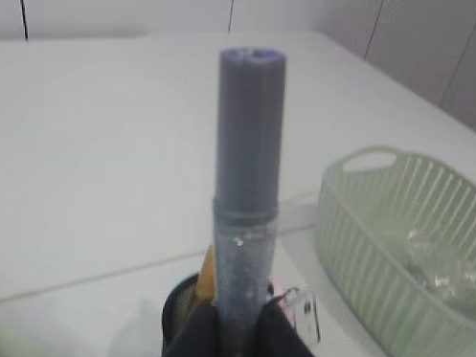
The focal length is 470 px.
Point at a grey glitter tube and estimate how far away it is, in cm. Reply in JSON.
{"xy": [252, 74], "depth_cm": 8.3}
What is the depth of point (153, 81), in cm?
76.5
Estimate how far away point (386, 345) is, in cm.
39.9
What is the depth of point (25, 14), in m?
0.821
